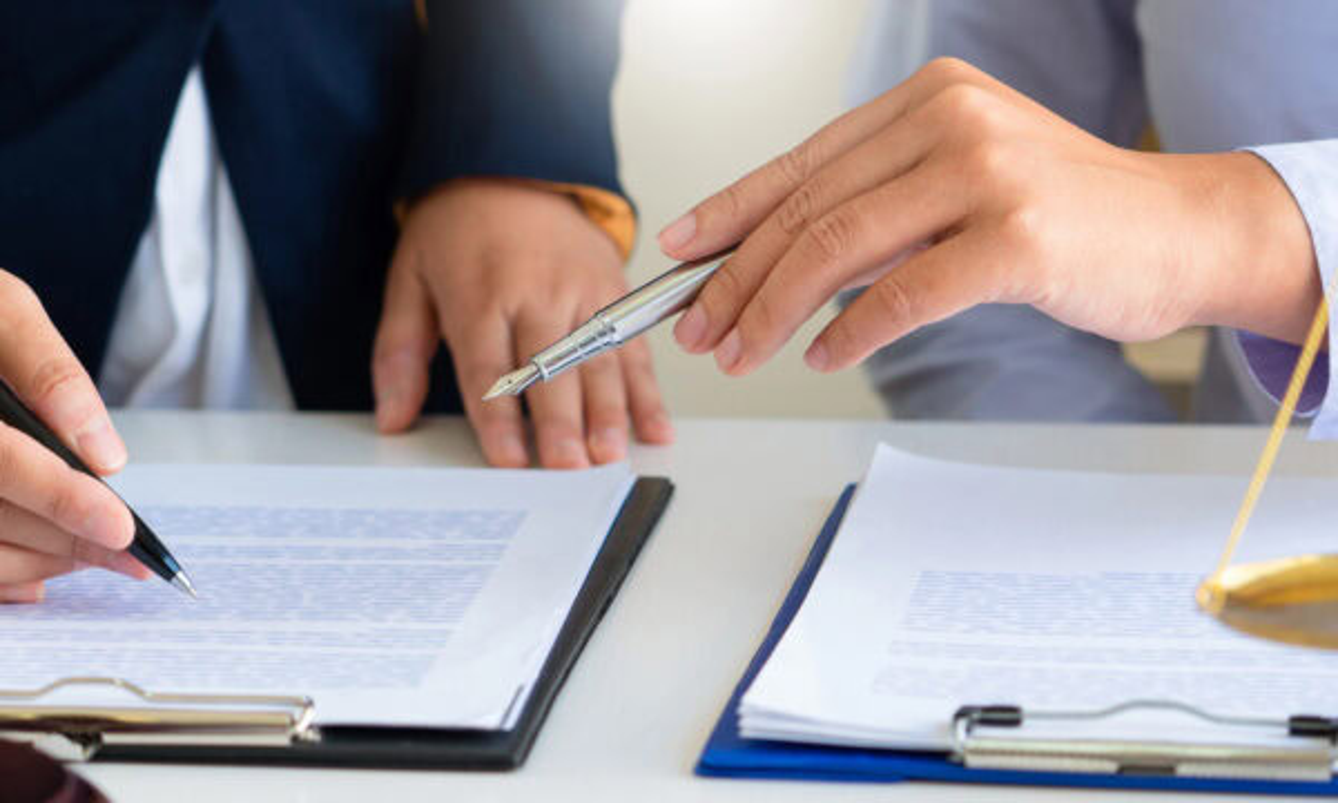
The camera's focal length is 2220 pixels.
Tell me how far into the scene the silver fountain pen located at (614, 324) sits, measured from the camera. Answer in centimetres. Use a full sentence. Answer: In this image, the depth of the silver fountain pen located at (614, 324) is roughly 65.0 cm.
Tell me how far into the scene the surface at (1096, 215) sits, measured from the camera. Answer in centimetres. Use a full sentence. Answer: In this image, the depth of the surface at (1096, 215) is roughly 61.9 cm.
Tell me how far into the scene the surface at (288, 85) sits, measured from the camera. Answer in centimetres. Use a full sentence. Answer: In this image, the depth of the surface at (288, 85) is roughly 83.2 cm.
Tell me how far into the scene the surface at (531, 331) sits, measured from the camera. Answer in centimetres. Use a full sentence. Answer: In this image, the depth of the surface at (531, 331) is roughly 77.1 cm.
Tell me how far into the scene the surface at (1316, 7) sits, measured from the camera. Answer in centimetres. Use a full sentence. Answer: In this image, the depth of the surface at (1316, 7) is roughly 88.8 cm.
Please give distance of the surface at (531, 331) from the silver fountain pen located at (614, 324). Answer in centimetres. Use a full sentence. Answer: The straight-line distance between the surface at (531, 331) and the silver fountain pen located at (614, 324) is 12.5 cm.
